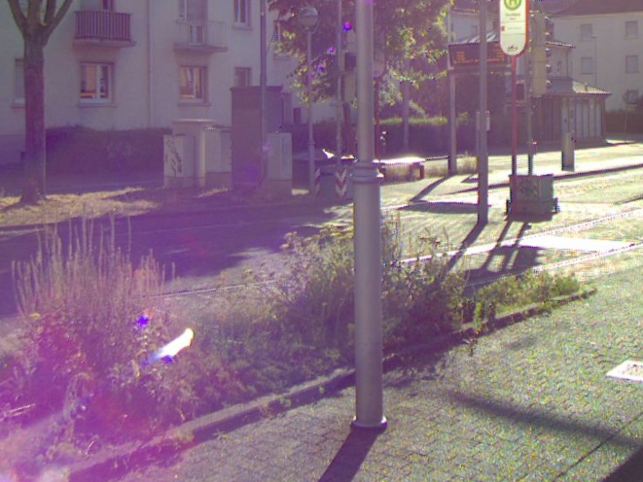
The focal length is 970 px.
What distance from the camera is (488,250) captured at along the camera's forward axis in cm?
1159

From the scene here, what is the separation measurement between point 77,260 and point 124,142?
1640cm

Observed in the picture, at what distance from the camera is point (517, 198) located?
16280mm

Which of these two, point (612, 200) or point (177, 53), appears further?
point (177, 53)

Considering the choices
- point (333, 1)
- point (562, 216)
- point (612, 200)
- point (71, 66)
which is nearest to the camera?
point (562, 216)

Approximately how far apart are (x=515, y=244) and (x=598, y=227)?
7.22ft

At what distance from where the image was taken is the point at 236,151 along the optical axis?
1920 centimetres

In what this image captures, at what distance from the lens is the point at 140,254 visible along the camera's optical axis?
11263 millimetres

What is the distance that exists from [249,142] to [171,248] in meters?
7.47

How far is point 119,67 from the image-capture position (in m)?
31.8

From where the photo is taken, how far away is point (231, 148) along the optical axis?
19.7 meters

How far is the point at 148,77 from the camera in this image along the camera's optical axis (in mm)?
32877

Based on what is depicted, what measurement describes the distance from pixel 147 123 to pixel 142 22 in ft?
11.0

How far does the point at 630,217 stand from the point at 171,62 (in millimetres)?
21852

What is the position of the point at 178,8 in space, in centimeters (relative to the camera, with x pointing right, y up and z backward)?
(-515, 800, -3377)

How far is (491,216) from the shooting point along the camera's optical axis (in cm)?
1527

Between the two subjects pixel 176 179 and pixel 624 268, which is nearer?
pixel 624 268

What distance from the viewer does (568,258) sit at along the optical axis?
10980 mm

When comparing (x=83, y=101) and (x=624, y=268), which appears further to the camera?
(x=83, y=101)

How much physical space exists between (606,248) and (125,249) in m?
5.79

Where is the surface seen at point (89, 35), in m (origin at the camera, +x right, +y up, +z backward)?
(-7.32, 6.23, -29.78)

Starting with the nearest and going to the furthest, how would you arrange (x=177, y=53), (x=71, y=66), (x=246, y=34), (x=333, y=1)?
(x=333, y=1) → (x=71, y=66) → (x=177, y=53) → (x=246, y=34)

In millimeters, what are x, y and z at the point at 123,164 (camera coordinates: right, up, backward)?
(-5641, 2092, -27236)
